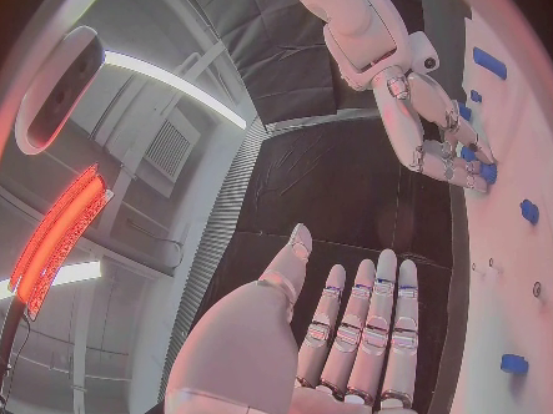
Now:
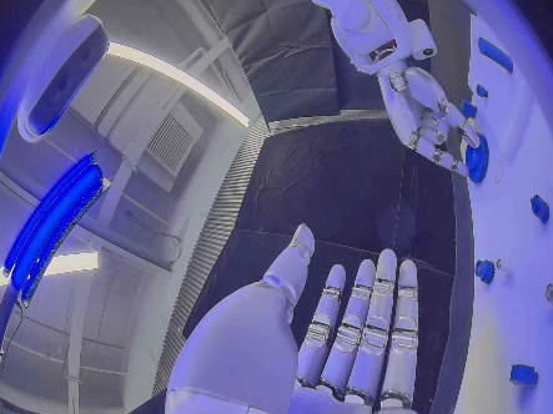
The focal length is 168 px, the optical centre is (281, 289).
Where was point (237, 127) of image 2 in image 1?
[234, 130]
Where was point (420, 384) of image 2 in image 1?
[420, 377]
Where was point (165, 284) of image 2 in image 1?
[167, 290]
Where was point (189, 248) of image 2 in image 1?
[190, 253]
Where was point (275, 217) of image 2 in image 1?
[275, 219]
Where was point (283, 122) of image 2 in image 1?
[281, 124]
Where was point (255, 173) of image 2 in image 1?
[254, 176]
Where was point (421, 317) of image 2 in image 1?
[421, 312]
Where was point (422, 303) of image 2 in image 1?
[422, 297]
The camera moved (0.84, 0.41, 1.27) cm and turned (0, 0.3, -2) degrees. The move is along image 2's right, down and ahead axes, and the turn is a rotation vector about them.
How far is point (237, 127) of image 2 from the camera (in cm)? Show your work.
In image 1: (234, 130)
Lens distortion: too large to triangulate
Depth by eye ~ 165.5 cm
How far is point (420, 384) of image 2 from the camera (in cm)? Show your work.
In image 1: (420, 377)
Lens distortion: too large to triangulate
Depth by eye ~ 41.9 cm
